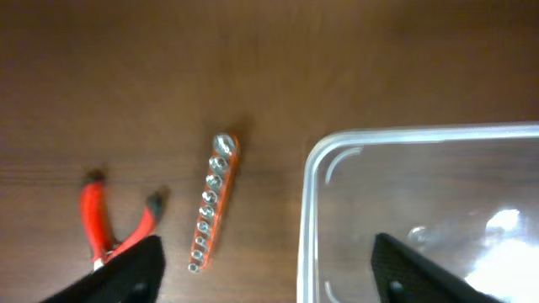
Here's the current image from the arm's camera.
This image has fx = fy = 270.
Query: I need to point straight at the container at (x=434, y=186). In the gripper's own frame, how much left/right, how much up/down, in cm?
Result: 13.0 centimetres to the right; 4.7 centimetres down.
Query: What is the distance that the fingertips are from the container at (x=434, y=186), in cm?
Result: 17.7 centimetres.
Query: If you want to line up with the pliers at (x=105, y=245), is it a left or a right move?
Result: Left.
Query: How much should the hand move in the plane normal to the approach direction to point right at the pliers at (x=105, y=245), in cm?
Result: 15.3 centimetres to the left; 11.6 centimetres down.
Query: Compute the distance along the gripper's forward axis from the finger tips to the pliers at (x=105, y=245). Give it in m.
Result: 0.117 metres.
